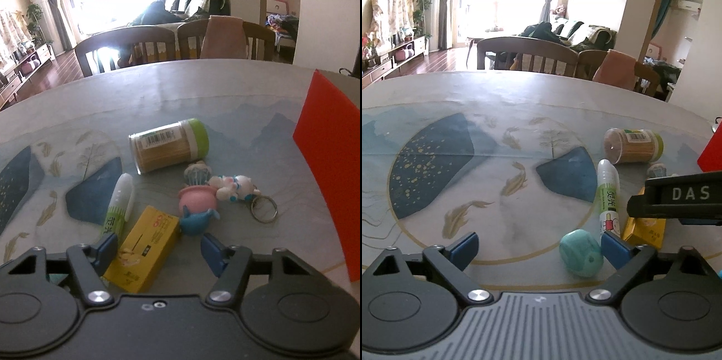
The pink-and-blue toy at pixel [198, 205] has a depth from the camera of 0.167 m.
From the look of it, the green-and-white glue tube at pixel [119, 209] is 0.182 m from the camera.
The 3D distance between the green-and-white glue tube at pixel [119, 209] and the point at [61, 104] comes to 0.309 m.
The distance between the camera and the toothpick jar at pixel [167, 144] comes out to 0.198 m.
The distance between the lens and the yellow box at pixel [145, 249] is 0.144 m.
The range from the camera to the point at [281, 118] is 0.279 m.
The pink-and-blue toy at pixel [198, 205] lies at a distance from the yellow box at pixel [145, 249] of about 0.055 m.
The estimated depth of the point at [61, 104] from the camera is 0.350 m.
